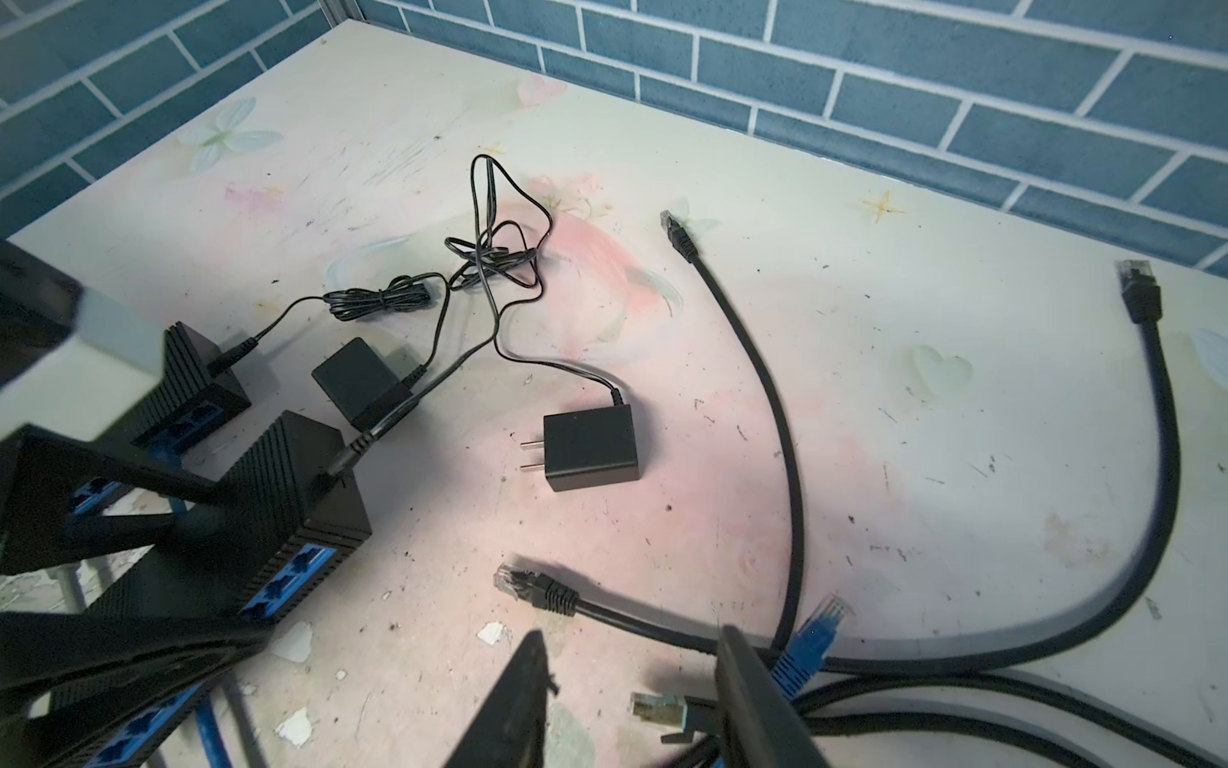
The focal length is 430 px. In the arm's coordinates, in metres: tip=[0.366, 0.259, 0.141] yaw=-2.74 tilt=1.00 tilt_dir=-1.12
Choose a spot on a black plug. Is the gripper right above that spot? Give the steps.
Black plug: pixel (531, 589)
Going straight down, the gripper lands at: (639, 663)
Offset right in the image: about -0.052 m
Offset up in the image: about 0.030 m
Image right, in the arm's axes = (cos(yaw), sin(yaw)) = (cos(-2.74), sin(-2.74)) = (-0.920, -0.391)
Image up, in the arm's axes = (-sin(yaw), cos(yaw)) = (0.391, -0.920)
Move = offset right * image right + offset up * image up = -0.052 * (-0.920, -0.391) + 0.030 * (0.391, -0.920) = (0.060, -0.007) m
Goal = tip + move = (0.366, 0.259) + (0.060, -0.007) = (0.426, 0.252) m
Length of the move = sqrt(0.060^2 + (-0.007)^2) = 0.060 m
Lined up (within 0.02 m)? 0.060 >= 0.02, so no
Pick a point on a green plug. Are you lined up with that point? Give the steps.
Green plug: pixel (657, 708)
Going straight down, the gripper lands at: (639, 663)
Offset right in the image: about 0.008 m
Offset up in the image: about -0.017 m
Image right, in the arm's axes = (cos(yaw), sin(yaw)) = (cos(-2.74), sin(-2.74)) = (-0.920, -0.391)
Image up, in the arm's axes = (-sin(yaw), cos(yaw)) = (0.391, -0.920)
Move = offset right * image right + offset up * image up = 0.008 * (-0.920, -0.391) + (-0.017) * (0.391, -0.920) = (-0.014, 0.013) m
Goal = tip + move = (0.366, 0.259) + (-0.014, 0.013) = (0.352, 0.272) m
Length of the move = sqrt((-0.014)^2 + 0.013^2) = 0.019 m
Lined up (within 0.02 m)? 0.019 < 0.02, so yes
